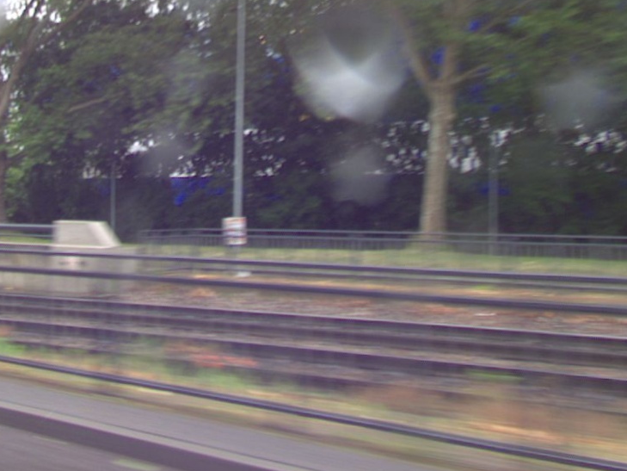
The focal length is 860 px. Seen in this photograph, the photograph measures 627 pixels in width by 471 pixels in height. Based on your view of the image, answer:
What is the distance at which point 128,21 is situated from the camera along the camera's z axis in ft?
139

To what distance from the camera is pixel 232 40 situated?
3265 centimetres

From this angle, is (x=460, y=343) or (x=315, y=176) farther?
(x=315, y=176)

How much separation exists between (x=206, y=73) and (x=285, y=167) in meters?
16.4

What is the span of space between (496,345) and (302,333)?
2.50 metres

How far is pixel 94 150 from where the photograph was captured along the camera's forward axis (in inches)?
2028

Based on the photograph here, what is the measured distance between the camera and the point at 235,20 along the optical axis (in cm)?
3481

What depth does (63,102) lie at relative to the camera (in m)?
41.9

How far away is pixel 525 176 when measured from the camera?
113 ft

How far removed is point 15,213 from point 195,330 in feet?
134

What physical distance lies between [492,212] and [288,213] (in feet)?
27.7

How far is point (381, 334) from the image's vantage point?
41.2 ft

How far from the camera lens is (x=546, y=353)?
10.5 meters

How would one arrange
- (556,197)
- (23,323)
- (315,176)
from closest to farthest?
(23,323) < (556,197) < (315,176)

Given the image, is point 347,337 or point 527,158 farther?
point 527,158

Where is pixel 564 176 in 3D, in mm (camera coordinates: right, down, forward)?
(8945, -2166, 34024)

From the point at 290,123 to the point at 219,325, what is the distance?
1194 inches

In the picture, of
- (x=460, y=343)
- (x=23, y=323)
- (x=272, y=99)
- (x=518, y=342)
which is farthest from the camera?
(x=272, y=99)

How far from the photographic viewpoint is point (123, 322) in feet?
43.0

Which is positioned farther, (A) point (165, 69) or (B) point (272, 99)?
(B) point (272, 99)

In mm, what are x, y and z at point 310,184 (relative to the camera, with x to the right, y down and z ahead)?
(-232, -2211, 39068)

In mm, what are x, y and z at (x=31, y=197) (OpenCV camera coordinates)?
(-16599, -2112, 48798)

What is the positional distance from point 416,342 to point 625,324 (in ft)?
11.5
